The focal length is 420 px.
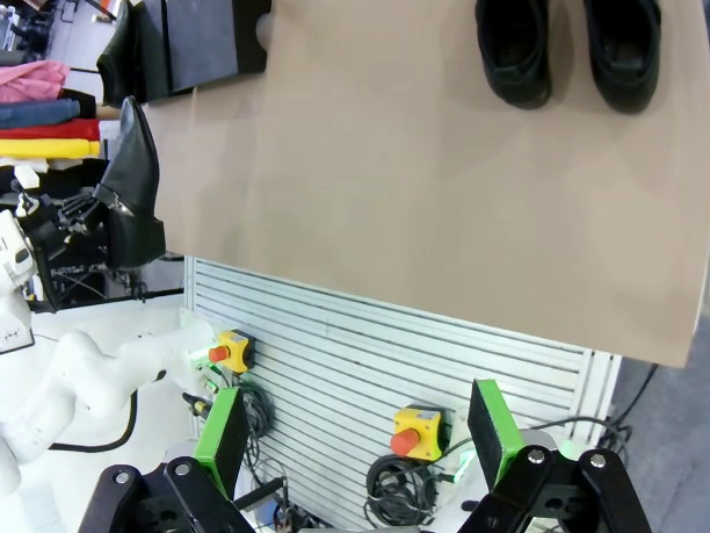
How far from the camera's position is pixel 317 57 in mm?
606

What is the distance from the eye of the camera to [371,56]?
548mm

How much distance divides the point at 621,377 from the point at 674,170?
3.374 ft

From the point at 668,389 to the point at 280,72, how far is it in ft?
4.462

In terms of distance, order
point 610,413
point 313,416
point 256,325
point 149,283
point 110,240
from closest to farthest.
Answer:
point 110,240 < point 313,416 < point 256,325 < point 610,413 < point 149,283

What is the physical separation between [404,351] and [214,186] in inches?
18.73

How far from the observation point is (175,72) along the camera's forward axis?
725 millimetres

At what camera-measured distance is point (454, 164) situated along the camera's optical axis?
49.9 cm

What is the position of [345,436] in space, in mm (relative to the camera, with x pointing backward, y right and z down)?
(-829, -20, 352)

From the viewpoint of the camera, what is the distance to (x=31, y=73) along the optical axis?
1.433m

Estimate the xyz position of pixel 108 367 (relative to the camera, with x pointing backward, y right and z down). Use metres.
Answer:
(-0.778, -0.528, 0.214)

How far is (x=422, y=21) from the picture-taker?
49.6cm

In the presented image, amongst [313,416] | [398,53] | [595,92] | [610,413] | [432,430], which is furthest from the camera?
[610,413]

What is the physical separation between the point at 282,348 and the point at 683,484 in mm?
1388

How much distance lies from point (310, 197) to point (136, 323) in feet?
3.041

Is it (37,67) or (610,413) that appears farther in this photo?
(37,67)

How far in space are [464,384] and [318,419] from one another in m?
0.362

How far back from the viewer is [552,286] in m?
0.443

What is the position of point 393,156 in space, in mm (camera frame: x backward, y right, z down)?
(-547, 52, -147)

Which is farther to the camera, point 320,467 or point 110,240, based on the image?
point 320,467

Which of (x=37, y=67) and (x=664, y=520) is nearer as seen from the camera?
(x=664, y=520)

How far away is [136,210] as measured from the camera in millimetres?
575

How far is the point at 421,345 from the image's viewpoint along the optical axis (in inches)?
27.76
